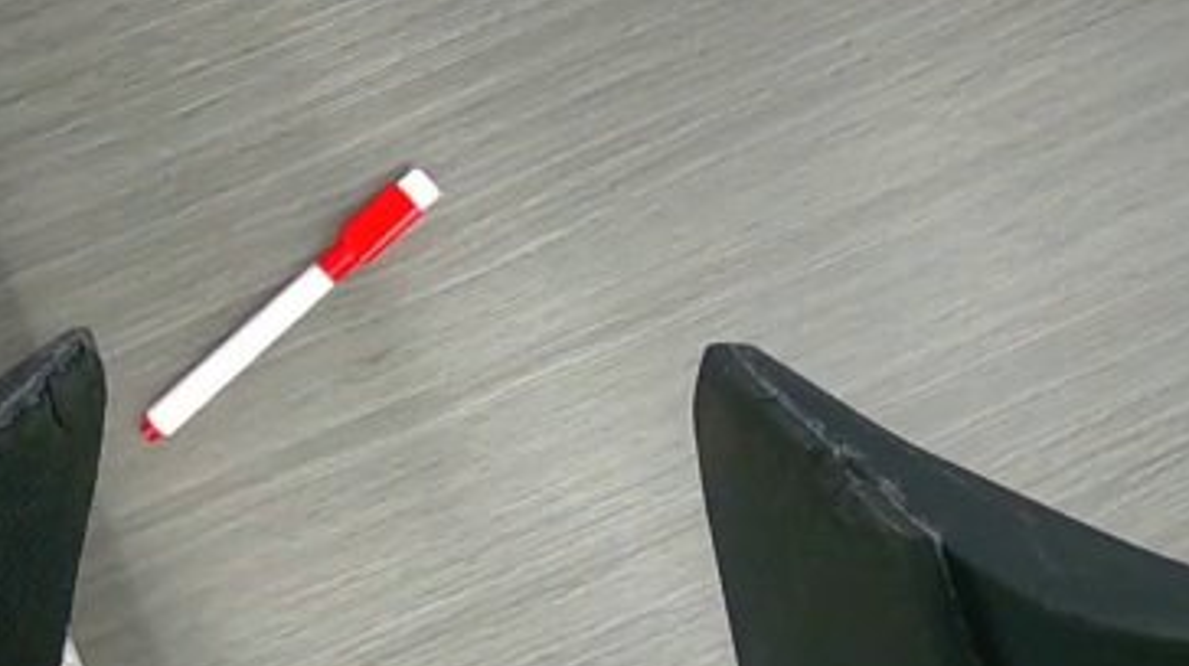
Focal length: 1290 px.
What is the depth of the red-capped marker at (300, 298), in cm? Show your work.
Real size ≈ 11.3 cm
Edge pixels: (149, 440), (430, 177)
Apparent size = √((430 − 149)² + (440 − 177)²) = 385 px
Depth = focal length × real size ÷ apparent size = 1290 × 11.3 ÷ 385 = 37.9 cm
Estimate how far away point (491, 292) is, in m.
0.388
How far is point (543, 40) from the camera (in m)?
0.392
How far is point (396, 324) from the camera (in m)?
0.387
